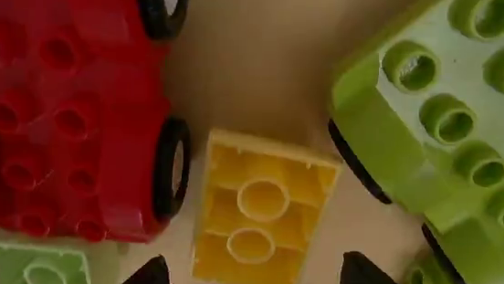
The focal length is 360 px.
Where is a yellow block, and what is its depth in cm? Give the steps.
Position in the image: (252, 224)
Edge pixels: (203, 202), (314, 230)
Apparent size = √((314 − 203)² + (230 − 202)²) = 114 px
Actual size ≈ 3.0 cm
Distance from the camera = focal length × actual size / apparent size = 360 × 3.0 / 114 = 9.5 cm
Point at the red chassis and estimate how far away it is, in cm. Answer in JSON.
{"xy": [93, 13], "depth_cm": 6.6}
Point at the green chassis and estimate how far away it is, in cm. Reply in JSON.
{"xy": [384, 131], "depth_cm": 7.6}
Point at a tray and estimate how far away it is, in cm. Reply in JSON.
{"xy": [257, 49], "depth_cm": 9.6}
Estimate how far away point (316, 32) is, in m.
0.093
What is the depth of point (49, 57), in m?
0.075
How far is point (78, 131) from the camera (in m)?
0.081
